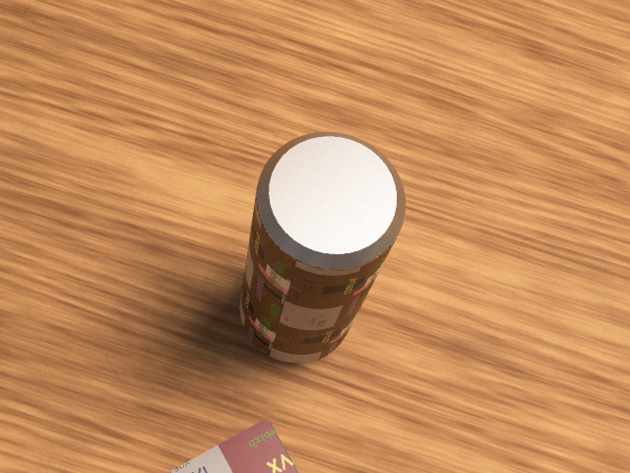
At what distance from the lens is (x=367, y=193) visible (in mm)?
342

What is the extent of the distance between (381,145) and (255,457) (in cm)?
17.1

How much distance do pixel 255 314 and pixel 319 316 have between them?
4.2cm

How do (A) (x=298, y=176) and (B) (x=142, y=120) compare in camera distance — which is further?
(B) (x=142, y=120)

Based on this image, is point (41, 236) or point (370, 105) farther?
point (370, 105)

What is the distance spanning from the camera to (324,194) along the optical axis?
1.116 ft

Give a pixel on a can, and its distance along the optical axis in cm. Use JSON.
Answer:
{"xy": [317, 242], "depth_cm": 33.3}

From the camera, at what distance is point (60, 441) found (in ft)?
1.406

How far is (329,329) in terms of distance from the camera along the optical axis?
405 millimetres

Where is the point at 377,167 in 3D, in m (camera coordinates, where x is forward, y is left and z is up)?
(0.346, -0.022, 0.025)

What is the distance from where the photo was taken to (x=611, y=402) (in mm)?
465

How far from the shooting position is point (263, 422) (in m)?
0.441

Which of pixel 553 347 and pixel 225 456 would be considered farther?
pixel 553 347

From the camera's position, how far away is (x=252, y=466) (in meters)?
0.433

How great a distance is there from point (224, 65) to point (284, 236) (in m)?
0.201

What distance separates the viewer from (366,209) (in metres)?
0.340

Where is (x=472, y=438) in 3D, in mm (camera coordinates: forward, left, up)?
(451, -72, -93)

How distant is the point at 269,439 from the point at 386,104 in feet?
0.607
